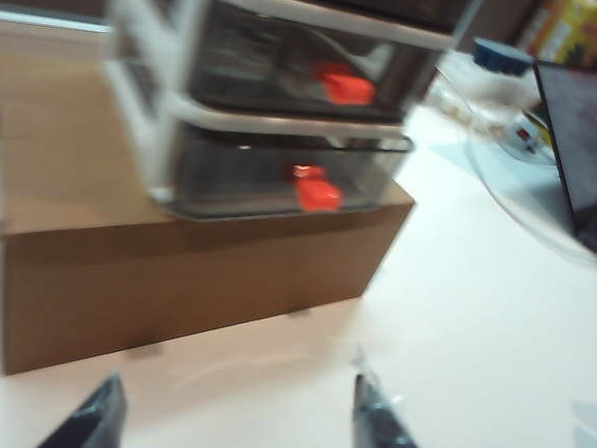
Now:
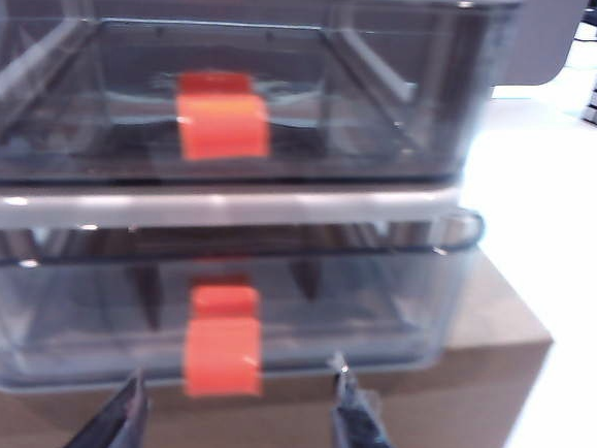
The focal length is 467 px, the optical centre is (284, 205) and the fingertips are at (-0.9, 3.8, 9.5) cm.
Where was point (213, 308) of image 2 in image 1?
[306, 175]
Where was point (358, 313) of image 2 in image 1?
[341, 188]
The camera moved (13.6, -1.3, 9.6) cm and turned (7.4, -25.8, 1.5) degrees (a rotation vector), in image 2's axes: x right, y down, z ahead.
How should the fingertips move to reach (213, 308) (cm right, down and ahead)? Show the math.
In image 1: (306, 175)
Lens distortion: small
Without the rotation = (306, 175) rotated by (-7.4, 25.8, -1.5) degrees = (538, 233)
Parallax in x = 538 − 213 = 325 px
Pixels from centre = 538 − 284 = 254 px
Depth = (focal length × move right − pixels from centre × move ahead) / parallax = (467 × 13.6 − 254 × 9.6) / 325 = (6351.2 − 2438.4) / 325 = 3912.8 / 325 = 12.0 cm
Right of the camera = (x − centre x) × depth / focal length = (213 − 284) × 12.0 / 467 = -1.8 cm
Down from the camera = (y − centre y) × depth / focal length = (308 − 205) × 12.0 / 467 = 2.6 cm
From the fingertips = (right, down, depth) − fingertips = (-1.8, 2.6, 12.0) − (-0.9, 3.8, 9.5) = (-0.9, -1.2, 2.5) cm
Is that point where the fingertips would close? no
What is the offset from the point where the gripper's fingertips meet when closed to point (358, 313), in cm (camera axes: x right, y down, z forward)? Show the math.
In image 1: (341, 188)
Lens distortion: small
Without the rotation = (341, 188) rotated by (-7.4, 25.8, -1.5) degrees = (586, 247)
Parallax in x = 586 − 358 = 228 px
Pixels from centre = 586 − 284 = 302 px
Depth = (focal length × move right − pixels from centre × move ahead) / parallax = (467 × 13.6 − 302 × 9.6) / 228 = (6351.2 − 2899.2) / 228 = 3452 / 228 = 15.1 cm
Right of the camera = (x − centre x) × depth / focal length = (358 − 284) × 15.1 / 467 = 2.4 cm
Down from the camera = (y − centre y) × depth / focal length = (313 − 205) × 15.1 / 467 = 3.5 cm
From the fingertips = (right, down, depth) − fingertips = (2.4, 3.5, 15.1) − (-0.9, 3.8, 9.5) = (3.3, -0.3, 5.6) cm
Is that point where the fingertips would close? no
